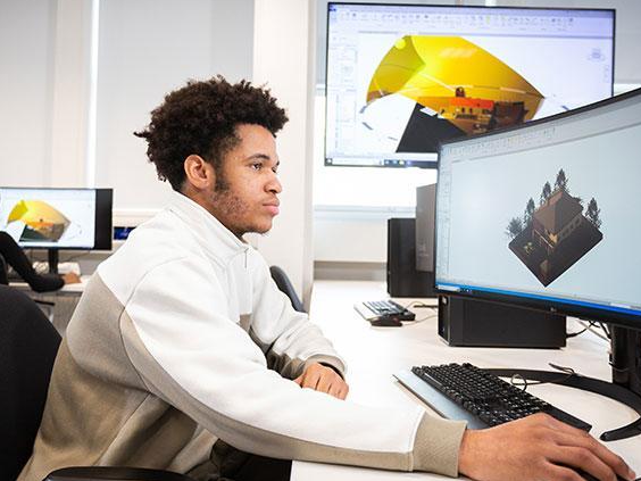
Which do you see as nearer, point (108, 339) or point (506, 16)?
point (108, 339)

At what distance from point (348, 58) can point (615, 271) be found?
2.01 m

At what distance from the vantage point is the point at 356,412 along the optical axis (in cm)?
71

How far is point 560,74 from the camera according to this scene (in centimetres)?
269

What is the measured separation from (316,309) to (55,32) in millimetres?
2904

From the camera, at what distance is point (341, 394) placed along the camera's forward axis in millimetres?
995

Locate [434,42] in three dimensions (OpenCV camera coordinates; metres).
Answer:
(0.55, -0.95, 2.70)

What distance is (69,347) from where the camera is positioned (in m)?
0.92

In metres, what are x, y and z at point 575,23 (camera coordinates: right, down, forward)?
(1.20, -1.03, 2.68)

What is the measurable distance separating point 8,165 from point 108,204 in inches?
36.9

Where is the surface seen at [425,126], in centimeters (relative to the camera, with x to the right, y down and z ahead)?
(50, -54, 268)

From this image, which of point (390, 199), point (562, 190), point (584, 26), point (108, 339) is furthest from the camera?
point (390, 199)

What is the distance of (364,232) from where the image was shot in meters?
3.11

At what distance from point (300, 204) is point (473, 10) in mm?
1241

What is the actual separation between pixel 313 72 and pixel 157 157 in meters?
1.78

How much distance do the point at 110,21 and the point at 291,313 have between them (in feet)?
10.0

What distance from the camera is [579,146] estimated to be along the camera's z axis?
3.28 ft

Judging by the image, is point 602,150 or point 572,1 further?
point 572,1

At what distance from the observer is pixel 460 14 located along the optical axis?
270 centimetres

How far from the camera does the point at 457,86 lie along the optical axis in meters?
2.69

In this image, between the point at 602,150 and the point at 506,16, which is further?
the point at 506,16

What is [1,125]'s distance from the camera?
364cm

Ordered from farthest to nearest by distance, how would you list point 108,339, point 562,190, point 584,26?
point 584,26, point 562,190, point 108,339
